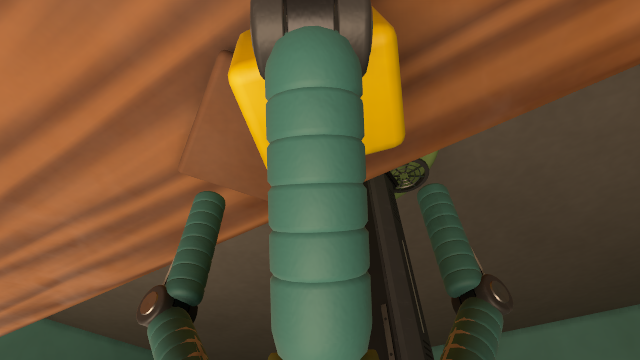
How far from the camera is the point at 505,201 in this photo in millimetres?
1398

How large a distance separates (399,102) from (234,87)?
0.060 metres

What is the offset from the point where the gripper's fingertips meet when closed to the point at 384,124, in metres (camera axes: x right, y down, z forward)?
(0.025, -0.008, -0.004)

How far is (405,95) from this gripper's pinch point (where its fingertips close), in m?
0.075

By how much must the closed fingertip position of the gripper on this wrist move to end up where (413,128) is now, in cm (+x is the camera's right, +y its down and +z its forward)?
(5.6, -1.7, 6.6)

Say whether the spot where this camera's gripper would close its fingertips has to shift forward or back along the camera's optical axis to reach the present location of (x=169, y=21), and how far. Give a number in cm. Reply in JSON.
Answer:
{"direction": "forward", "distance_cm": 1.8}

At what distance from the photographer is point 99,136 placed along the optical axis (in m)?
0.196

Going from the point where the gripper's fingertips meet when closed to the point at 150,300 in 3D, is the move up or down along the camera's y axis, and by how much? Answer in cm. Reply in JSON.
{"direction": "down", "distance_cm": 5.5}

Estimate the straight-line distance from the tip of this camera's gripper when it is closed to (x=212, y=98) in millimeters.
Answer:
72

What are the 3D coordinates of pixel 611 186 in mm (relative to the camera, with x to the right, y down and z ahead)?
(1172, 26, 1347)

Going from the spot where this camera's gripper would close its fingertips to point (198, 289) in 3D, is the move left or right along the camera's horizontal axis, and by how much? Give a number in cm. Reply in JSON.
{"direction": "left", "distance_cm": 4.3}

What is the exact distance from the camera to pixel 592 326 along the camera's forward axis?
2.288 meters

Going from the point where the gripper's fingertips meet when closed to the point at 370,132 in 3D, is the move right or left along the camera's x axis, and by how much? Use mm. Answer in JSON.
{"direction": "right", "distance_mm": 20}

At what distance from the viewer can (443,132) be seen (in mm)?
201

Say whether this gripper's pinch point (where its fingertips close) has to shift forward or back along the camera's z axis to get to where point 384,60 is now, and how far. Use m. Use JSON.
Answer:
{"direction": "back", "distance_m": 0.020}

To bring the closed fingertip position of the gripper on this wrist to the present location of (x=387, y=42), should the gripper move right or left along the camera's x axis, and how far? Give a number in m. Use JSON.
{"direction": "right", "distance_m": 0.022}

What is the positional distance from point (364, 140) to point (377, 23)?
4.2 cm

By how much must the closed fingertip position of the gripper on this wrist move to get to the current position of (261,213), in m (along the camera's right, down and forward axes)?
(-0.044, 0.039, 0.121)

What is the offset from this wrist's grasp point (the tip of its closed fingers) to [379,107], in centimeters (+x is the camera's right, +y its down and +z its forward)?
(2.2, -1.3, -0.9)
